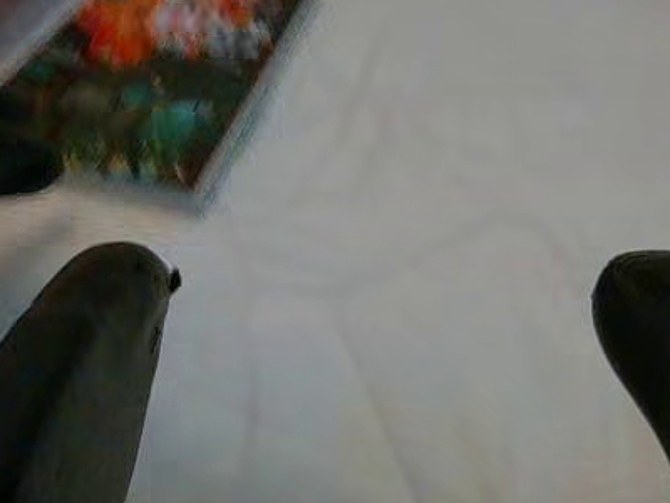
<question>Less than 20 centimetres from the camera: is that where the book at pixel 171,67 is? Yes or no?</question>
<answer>No</answer>
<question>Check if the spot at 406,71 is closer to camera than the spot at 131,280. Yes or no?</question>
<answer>No</answer>
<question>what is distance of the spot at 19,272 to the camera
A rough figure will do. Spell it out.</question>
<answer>Thirty centimetres</answer>
